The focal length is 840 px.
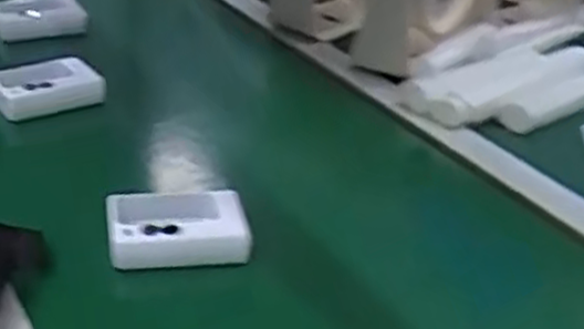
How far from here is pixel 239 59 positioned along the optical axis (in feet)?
3.395

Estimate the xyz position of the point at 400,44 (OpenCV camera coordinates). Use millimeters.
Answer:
(108, -120, 887)

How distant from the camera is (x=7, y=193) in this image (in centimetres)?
102.6

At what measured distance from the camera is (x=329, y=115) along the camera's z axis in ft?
2.956

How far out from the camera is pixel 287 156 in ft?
3.067

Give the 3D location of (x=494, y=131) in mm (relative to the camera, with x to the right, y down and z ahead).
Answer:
(180, -28, 792)

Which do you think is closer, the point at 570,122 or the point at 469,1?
the point at 570,122

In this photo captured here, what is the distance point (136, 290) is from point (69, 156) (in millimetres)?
459

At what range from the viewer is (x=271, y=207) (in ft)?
3.132

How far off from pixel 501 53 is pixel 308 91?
7.56 inches

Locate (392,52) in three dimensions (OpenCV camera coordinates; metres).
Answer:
(0.099, -0.112, 0.887)

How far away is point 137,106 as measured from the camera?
1.045m

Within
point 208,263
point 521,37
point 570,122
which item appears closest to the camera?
point 208,263

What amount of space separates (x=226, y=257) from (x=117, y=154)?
506 mm

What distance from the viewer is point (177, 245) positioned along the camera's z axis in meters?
0.569

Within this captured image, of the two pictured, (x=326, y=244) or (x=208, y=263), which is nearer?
(x=208, y=263)

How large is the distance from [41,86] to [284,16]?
0.354m

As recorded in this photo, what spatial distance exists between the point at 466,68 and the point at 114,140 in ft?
1.438

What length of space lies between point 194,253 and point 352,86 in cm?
34.0

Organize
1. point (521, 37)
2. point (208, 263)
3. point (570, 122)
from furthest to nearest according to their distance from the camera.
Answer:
point (521, 37) → point (570, 122) → point (208, 263)

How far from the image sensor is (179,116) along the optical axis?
1058 millimetres

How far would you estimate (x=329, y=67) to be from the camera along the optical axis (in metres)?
0.902
